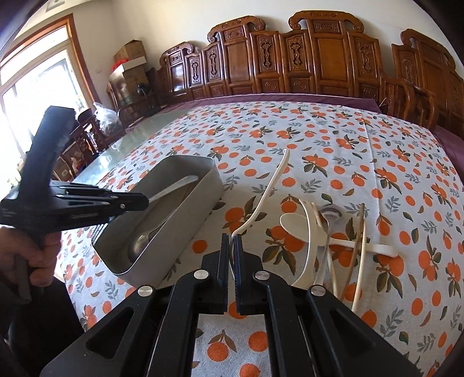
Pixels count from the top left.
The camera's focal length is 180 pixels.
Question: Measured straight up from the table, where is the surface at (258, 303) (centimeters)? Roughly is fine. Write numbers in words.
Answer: ten centimetres

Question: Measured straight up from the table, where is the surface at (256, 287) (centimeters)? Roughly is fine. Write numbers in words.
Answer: ten centimetres

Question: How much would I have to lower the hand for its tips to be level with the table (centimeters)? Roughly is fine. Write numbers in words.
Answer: seven centimetres

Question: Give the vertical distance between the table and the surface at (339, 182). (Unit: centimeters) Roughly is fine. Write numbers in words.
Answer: zero centimetres

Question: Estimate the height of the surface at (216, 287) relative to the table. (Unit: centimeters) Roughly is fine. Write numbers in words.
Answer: eleven centimetres

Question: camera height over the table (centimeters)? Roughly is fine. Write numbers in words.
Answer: eighteen centimetres

